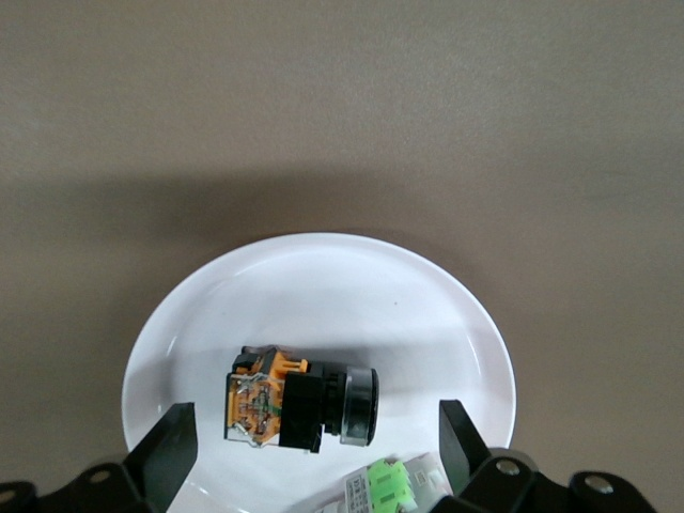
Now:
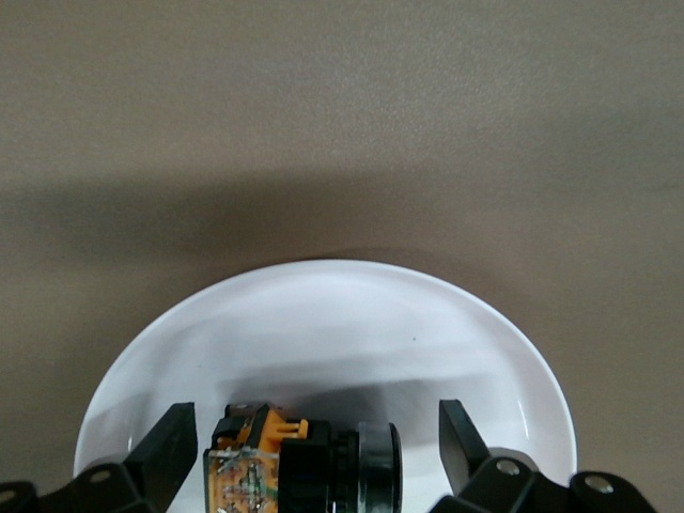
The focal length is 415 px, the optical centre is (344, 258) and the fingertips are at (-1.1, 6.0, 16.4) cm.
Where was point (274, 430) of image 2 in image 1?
[280, 365]
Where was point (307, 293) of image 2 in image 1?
[312, 260]
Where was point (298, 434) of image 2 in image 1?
[299, 369]
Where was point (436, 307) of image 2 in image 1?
[415, 279]
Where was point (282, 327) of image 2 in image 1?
[291, 286]
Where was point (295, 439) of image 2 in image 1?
[297, 372]
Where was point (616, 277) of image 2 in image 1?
[559, 266]
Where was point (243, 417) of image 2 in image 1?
[256, 354]
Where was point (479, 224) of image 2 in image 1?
[453, 215]
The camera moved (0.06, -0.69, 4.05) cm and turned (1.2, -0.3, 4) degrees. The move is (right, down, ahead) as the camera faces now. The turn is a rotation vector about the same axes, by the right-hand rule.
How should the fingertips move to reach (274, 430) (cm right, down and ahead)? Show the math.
Match in image 1: (280, 365)
Lens distortion: small
With the camera's turn undone = (280, 365) rotated by (-1.2, 0.3, -4) degrees = (290, 378)
Disparity in y = 378 - 430 = -52 px
Pixels from centre = 378 - 258 = 120 px
Depth = (focal length * move down - pixels from centre * move ahead) / disparity = (415 * (-0.69) - 120 * 4.05) / (-52) = (-286.35 - 486) / (-52) = -772.35 / (-52) = 14.9 cm
Right of the camera = (x - centre x) * depth / focal length = (274 - 344) * 14.9 / 415 = -2.5 cm
Down from the camera = (y - centre y) * depth / focal length = (430 - 258) * 14.9 / 415 = 6.2 cm
From the fingertips = (right, down, depth) - fingertips = (-2.5, 6.2, 14.9) - (-1.1, 6.0, 16.4) = (-1.4, 0.2, -1.5) cm
Between the fingers? yes
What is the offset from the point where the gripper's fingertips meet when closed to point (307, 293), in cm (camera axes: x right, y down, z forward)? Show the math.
Match in image 1: (312, 260)
Lens distortion: small
With the camera's turn undone = (312, 260) rotated by (-1.2, 0.3, -4) degrees = (315, 271)
Disparity in y = 271 - 293 = -22 px
Pixels from centre = 271 - 258 = 13 px
Depth = (focal length * move down - pixels from centre * move ahead) / disparity = (415 * (-0.69) - 13 * 4.05) / (-22) = (-286.35 - 52.65) / (-22) = -339 / (-22) = 15.4 cm
Right of the camera = (x - centre x) * depth / focal length = (307 - 344) * 15.4 / 415 = -1.4 cm
Down from the camera = (y - centre y) * depth / focal length = (293 - 258) * 15.4 / 415 = 1.3 cm
From the fingertips = (right, down, depth) - fingertips = (-1.4, 1.3, 15.4) - (-1.1, 6.0, 16.4) = (-0.3, -4.7, -1.0) cm
Between the fingers? no
